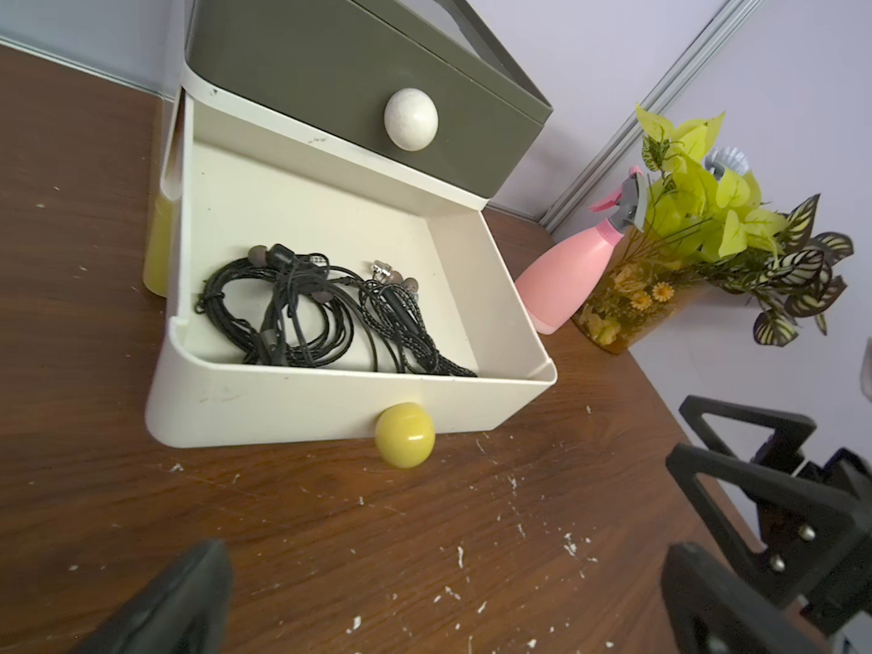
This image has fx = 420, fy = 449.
Q: Could you tell me how far to the left or right the knob at pixel x=412, y=119 is from the fingers?
A: Left by 2.3 cm.
Q: in gripper frame, up/down to the knob at pixel x=412, y=119?
A: Up by 7.4 cm.
Q: In the approach direction, what's the distance between the fingertips and the knob at pixel x=412, y=119?
A: 17.7 cm.
